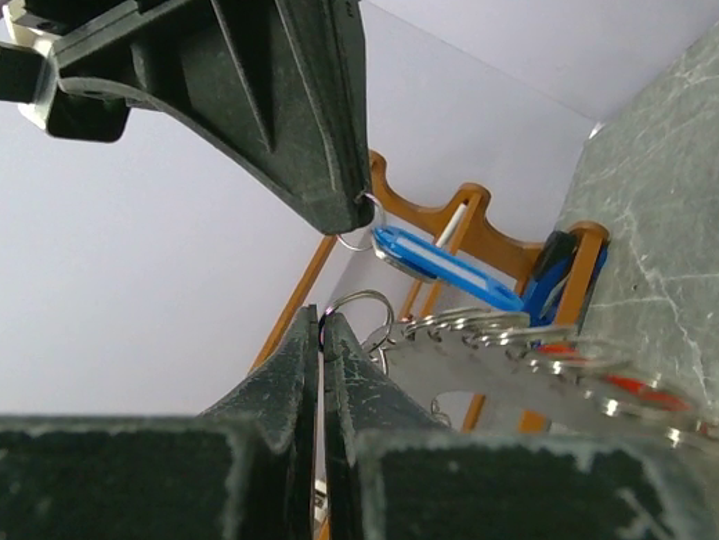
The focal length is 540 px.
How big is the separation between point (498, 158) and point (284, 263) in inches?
15.64

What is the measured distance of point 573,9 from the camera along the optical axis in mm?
776

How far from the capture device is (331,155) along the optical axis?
6.19 inches

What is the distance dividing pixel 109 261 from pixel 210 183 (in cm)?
17.3

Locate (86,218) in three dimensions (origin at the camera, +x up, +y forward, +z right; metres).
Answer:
(0.070, 0.707, -0.369)

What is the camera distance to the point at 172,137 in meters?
0.76

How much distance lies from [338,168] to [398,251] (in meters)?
0.03

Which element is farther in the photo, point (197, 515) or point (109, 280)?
point (109, 280)

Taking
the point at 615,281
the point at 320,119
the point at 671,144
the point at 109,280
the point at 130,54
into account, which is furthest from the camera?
the point at 109,280

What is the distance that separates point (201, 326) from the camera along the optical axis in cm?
70.0

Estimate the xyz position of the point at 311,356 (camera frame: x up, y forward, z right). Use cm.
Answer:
(-1.8, 11.1, -1.0)

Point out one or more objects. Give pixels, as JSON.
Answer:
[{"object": "blue key", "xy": [441, 263]}]

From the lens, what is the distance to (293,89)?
0.520 ft

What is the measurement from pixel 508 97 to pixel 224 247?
1.764 ft

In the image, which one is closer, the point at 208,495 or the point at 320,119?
the point at 208,495

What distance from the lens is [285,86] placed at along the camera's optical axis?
160 mm

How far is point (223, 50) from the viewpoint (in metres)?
0.17

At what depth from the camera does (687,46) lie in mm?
754
